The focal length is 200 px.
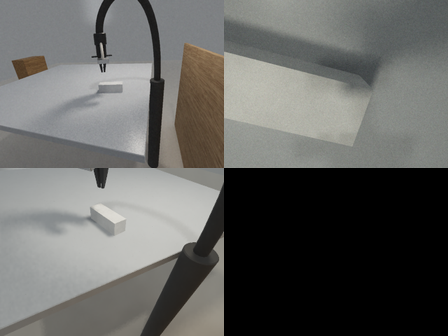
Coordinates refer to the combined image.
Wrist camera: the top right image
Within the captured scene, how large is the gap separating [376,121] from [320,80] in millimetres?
93

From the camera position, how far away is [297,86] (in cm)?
13.8

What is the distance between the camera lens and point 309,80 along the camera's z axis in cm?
13.8

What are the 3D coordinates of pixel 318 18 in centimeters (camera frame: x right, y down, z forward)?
(-1.5, -5.5, 17.2)

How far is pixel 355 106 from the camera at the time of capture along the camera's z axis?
0.147 metres

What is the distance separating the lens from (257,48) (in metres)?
0.173

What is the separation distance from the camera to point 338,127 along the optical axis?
0.150 m

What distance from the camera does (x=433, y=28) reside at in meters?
0.186

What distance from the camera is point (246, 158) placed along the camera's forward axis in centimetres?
20.0

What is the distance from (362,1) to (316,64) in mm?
64

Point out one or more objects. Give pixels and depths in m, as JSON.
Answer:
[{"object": "block", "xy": [263, 88], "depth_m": 0.136}]

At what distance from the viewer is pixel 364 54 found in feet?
0.606

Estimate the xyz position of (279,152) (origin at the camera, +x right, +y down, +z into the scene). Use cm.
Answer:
(-5.9, 7.2, 20.3)
